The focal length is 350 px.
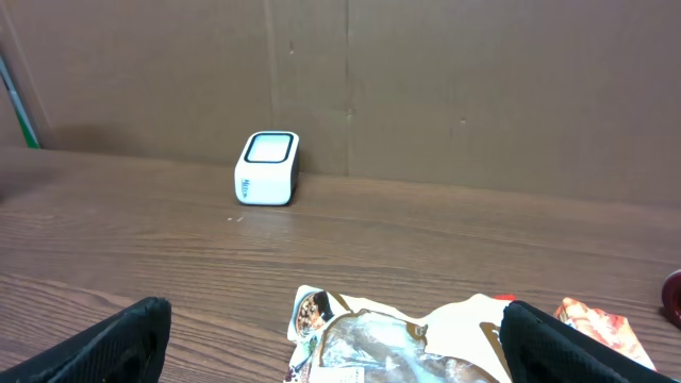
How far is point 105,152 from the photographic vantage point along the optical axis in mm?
834

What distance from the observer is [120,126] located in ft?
2.56

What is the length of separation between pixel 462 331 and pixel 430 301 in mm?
83

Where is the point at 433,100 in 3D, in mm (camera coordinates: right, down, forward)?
(156, -146, 561)

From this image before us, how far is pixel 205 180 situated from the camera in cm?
65.3

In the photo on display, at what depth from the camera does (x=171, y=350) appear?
0.995ft

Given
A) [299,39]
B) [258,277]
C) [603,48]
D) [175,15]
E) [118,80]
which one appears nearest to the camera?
[258,277]

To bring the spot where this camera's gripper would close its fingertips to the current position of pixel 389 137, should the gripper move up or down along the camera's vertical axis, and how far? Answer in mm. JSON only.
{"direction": "up", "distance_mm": 127}

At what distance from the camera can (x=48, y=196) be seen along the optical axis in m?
0.60

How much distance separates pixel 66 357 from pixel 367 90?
1.865ft

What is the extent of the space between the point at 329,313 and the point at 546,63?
467 mm

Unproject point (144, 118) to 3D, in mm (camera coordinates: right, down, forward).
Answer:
(-424, -157, 753)

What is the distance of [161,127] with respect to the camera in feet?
2.46

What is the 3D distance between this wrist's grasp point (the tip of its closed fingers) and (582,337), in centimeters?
5.6

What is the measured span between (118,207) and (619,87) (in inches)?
30.58

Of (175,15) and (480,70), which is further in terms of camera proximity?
(175,15)

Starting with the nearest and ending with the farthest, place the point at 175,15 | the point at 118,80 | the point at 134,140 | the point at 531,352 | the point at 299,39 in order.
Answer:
the point at 531,352 < the point at 299,39 < the point at 175,15 < the point at 118,80 < the point at 134,140

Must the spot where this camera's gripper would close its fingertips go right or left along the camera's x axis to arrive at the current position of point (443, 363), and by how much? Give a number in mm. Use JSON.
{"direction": "right", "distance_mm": 77}

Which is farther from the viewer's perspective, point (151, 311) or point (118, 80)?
point (118, 80)

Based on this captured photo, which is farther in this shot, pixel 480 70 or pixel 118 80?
pixel 118 80

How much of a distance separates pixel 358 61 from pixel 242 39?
21.5cm

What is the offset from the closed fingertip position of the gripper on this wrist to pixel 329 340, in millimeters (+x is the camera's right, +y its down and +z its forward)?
(-6, 86, 182)

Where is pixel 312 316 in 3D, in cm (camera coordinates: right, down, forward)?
(-2.2, 10.9, 29.7)

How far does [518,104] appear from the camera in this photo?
52.7 centimetres

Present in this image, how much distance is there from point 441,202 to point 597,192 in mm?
250

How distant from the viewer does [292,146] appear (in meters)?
0.57

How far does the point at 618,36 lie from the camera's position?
458 mm
